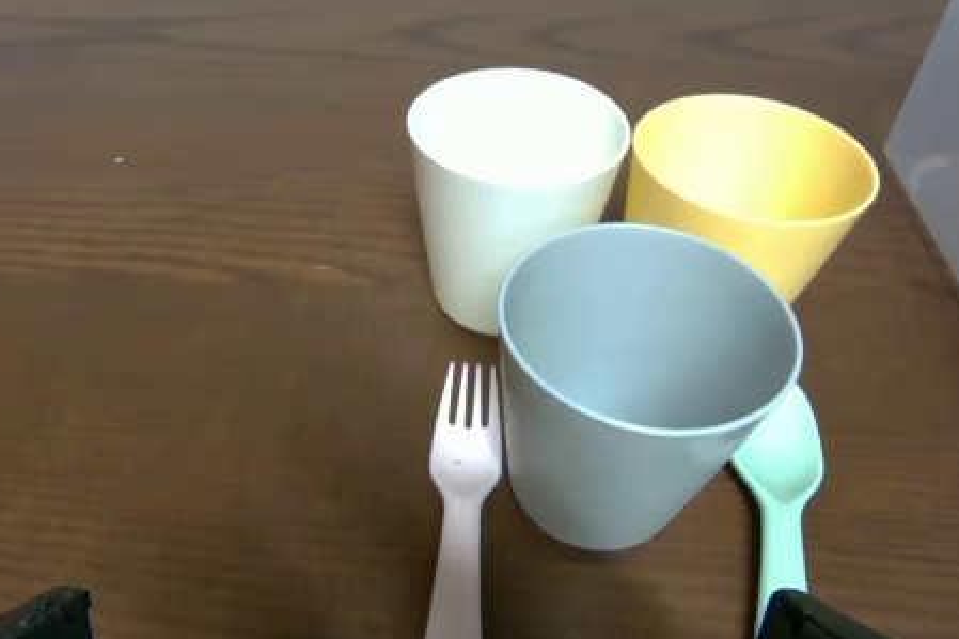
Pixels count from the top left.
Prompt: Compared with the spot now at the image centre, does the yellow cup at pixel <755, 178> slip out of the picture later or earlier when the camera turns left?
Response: Earlier.

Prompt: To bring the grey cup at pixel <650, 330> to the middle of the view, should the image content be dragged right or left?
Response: Left.

